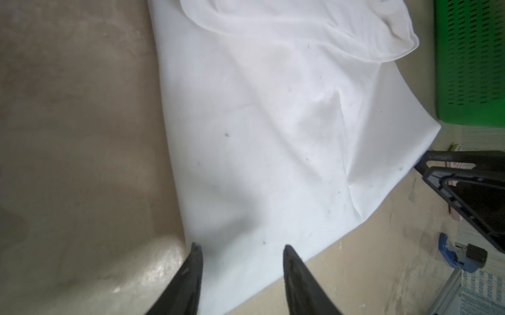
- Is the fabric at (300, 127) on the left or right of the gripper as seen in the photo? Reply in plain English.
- To grasp the fabric at (300, 127), the jaws have to slide right.
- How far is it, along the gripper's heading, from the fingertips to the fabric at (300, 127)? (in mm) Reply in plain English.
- Along where the gripper points, the separation between its tips and the fabric at (300, 127) is 61 millimeters.
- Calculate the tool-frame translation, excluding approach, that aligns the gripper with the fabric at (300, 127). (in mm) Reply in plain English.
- To line the gripper up with the fabric at (300, 127) in its own frame, it should move 43 millimeters to the right and 45 millimeters up.
